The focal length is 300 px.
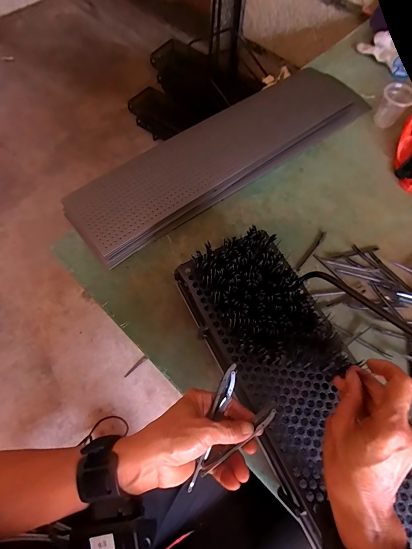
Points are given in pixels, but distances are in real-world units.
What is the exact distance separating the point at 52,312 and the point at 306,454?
94.9 cm

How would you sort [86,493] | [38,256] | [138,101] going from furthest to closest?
[138,101], [38,256], [86,493]

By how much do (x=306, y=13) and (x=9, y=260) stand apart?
1.34 metres

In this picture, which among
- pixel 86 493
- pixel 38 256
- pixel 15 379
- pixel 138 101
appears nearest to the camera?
pixel 86 493

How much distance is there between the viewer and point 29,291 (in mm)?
1081

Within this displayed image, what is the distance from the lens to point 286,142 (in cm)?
58.9

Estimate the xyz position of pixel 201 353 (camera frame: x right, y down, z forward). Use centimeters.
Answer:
(-0.6, 11.5, 44.0)

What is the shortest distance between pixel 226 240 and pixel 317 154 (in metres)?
0.38

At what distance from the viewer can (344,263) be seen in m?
0.52

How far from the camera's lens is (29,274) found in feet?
3.57

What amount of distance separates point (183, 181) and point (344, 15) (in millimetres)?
905

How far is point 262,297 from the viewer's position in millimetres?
362

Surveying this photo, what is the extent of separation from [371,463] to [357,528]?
0.158 ft

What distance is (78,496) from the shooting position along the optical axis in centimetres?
26.0

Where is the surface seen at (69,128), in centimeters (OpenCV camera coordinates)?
(-64.7, -69.3, 142.8)

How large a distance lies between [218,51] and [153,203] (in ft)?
3.45

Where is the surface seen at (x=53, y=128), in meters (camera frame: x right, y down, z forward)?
(-0.691, -0.661, 1.369)

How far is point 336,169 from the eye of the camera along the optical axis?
24.51 inches

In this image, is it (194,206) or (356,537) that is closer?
(356,537)

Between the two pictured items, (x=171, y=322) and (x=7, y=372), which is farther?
(x=7, y=372)

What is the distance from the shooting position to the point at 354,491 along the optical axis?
233mm

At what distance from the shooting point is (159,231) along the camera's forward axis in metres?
0.51

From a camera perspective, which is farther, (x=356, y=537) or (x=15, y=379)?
(x=15, y=379)
